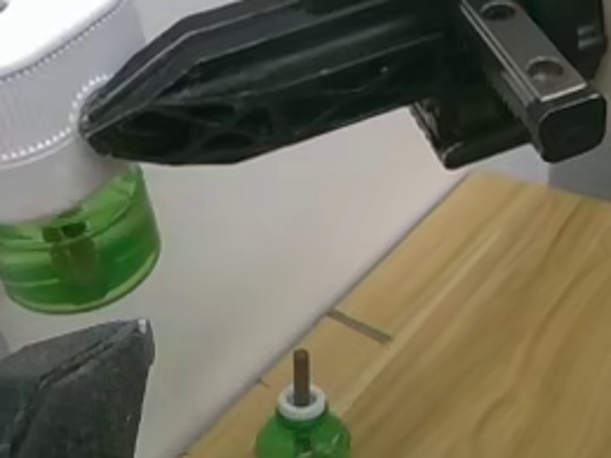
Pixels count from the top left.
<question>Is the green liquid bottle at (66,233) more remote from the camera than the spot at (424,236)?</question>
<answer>No</answer>
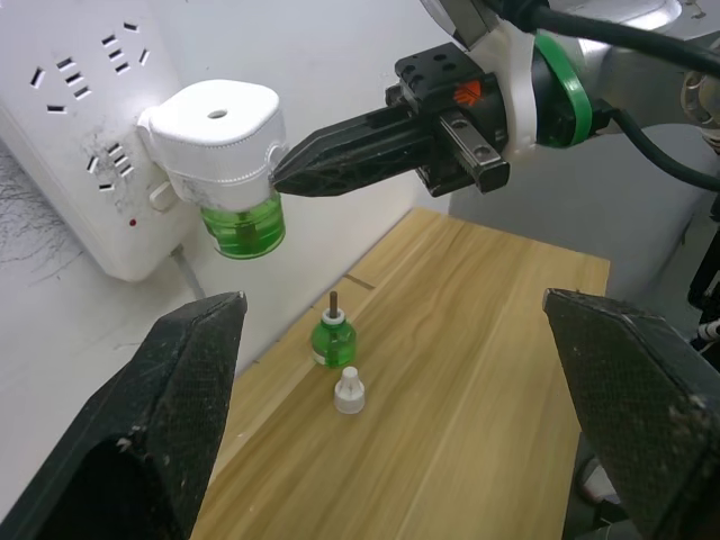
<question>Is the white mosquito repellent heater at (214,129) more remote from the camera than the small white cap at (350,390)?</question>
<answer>No</answer>
